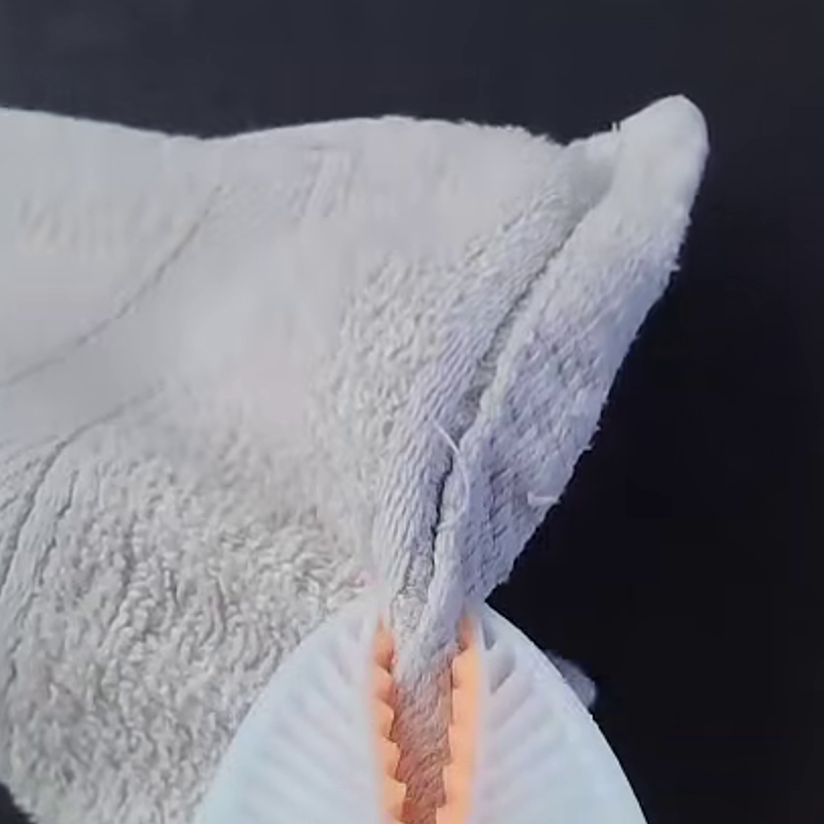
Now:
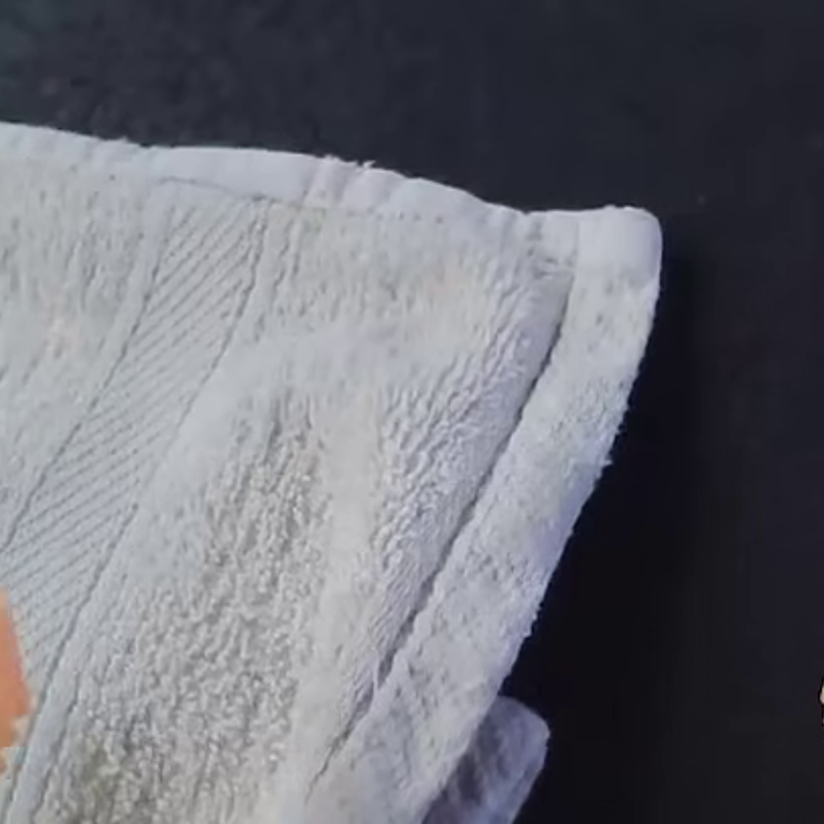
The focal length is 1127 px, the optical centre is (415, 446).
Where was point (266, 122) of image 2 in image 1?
[319, 111]
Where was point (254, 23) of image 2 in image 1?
[308, 20]
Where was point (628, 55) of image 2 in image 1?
[663, 57]
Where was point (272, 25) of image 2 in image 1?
[325, 22]
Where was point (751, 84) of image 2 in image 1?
[779, 85]
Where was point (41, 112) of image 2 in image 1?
[98, 98]
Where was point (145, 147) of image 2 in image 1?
[200, 132]
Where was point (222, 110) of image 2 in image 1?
[275, 100]
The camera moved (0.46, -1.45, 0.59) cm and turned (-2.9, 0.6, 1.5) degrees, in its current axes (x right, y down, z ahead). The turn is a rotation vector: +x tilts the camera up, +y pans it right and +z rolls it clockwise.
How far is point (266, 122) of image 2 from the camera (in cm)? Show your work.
In image 1: (319, 111)
Lens distortion: too large to triangulate
Depth by eye ≈ 19.6 cm
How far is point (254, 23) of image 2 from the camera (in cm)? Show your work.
In image 1: (308, 20)
Lens distortion: too large to triangulate
Depth by eye ≈ 20.2 cm
